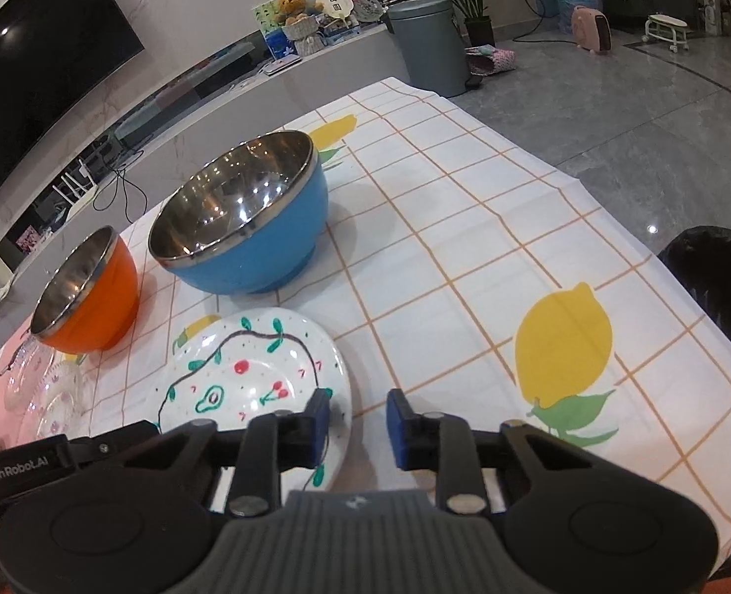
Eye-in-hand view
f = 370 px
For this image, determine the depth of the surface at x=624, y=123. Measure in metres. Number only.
0.846

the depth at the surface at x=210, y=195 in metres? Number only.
0.253

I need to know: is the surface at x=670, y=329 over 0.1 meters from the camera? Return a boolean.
true

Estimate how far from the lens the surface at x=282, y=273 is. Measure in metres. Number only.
0.218

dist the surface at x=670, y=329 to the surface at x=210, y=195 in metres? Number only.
0.303

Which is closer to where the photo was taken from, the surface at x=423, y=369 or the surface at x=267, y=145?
surface at x=423, y=369

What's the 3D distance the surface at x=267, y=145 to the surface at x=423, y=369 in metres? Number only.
0.186

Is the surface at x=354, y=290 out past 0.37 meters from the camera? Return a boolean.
false

